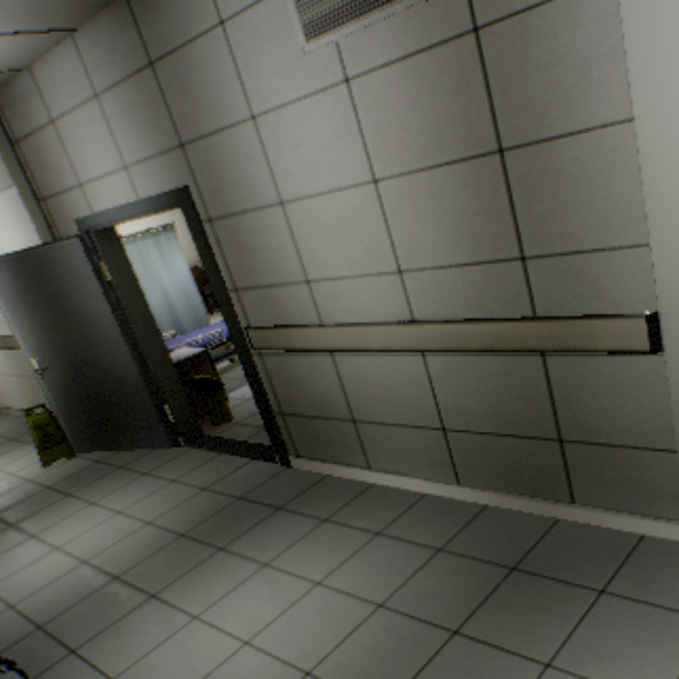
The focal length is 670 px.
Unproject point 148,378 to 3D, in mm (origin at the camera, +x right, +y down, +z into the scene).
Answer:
(-1701, 403, 6568)

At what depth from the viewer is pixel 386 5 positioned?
3218mm

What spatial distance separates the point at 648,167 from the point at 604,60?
1.43 ft

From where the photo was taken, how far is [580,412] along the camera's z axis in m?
3.21

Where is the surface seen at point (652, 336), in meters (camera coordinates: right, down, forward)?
(1.35, -0.01, 2.74)

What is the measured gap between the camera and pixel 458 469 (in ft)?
13.2

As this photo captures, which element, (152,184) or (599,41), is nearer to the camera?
(599,41)

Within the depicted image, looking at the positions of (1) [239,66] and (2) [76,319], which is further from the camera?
(2) [76,319]

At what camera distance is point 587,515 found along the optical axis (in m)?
3.39

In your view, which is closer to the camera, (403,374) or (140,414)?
(403,374)

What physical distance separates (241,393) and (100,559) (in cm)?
323

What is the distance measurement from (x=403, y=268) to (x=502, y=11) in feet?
4.44

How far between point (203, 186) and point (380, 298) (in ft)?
5.21

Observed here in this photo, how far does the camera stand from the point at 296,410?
5082 mm

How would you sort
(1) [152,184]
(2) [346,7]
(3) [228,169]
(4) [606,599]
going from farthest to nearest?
(1) [152,184] → (3) [228,169] → (2) [346,7] → (4) [606,599]

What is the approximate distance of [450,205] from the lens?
336cm

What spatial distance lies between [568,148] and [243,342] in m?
3.01

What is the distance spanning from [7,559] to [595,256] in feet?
15.9

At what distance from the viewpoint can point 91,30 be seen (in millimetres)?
5039

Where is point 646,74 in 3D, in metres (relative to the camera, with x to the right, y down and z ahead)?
(1.13, -0.96, 2.45)

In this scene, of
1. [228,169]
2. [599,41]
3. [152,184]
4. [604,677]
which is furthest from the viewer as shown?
[152,184]

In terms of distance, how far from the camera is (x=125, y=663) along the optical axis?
360 cm

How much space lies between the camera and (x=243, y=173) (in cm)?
445
